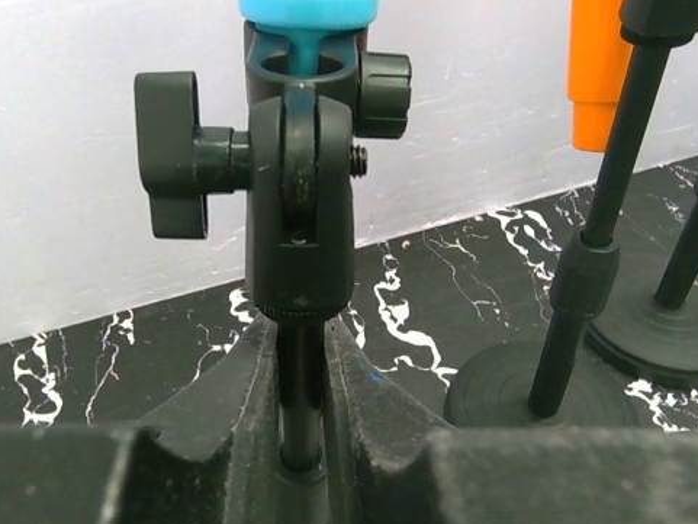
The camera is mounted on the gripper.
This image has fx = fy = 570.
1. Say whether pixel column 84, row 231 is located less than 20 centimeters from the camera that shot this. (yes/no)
no
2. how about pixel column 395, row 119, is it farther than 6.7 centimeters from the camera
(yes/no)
yes
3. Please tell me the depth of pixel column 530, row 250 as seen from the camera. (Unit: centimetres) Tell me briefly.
Estimated at 46.3 centimeters.
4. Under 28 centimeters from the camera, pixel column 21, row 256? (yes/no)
no
